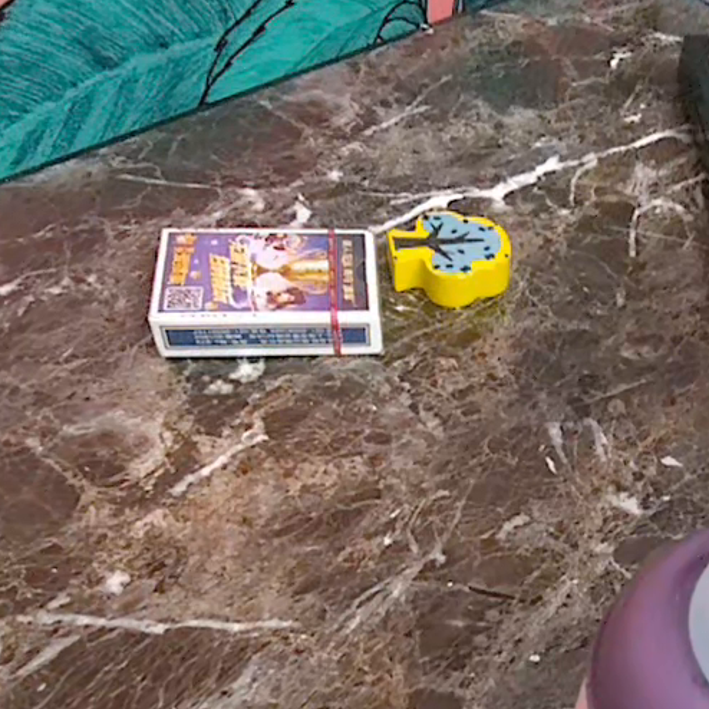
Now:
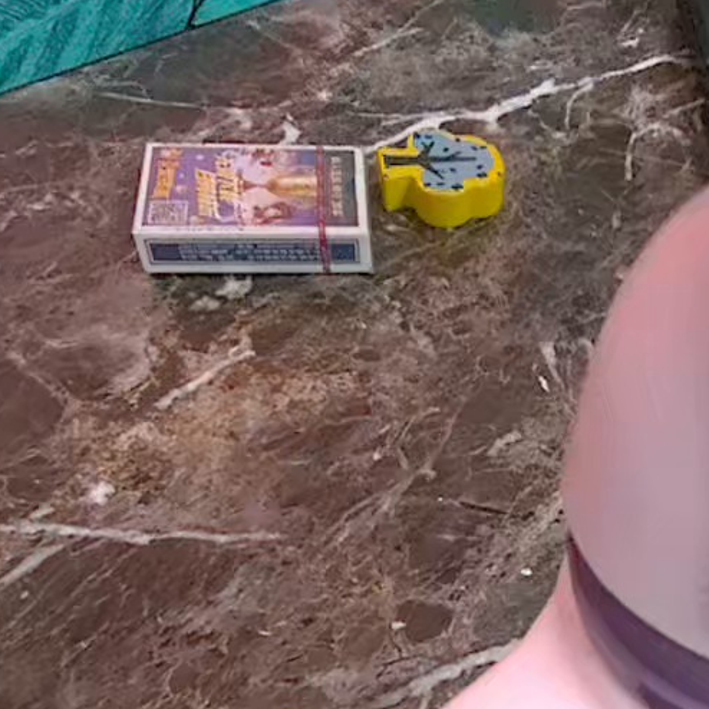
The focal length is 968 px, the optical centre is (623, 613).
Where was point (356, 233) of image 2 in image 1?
[367, 316]
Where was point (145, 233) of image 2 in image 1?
[161, 319]
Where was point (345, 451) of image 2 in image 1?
[356, 536]
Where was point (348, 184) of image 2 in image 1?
[359, 268]
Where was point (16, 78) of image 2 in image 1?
[33, 158]
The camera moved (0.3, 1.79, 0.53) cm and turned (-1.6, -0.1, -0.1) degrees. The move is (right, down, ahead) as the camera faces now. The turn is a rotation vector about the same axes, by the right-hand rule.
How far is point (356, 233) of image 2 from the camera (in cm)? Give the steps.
Same point in image 1: (367, 316)
Lens distortion: small, but non-square pixels can throw off triangulation
Depth ≈ 38.9 cm
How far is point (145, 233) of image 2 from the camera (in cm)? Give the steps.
Same point in image 1: (161, 319)
Lens distortion: small, but non-square pixels can throw off triangulation
Depth ≈ 37.2 cm
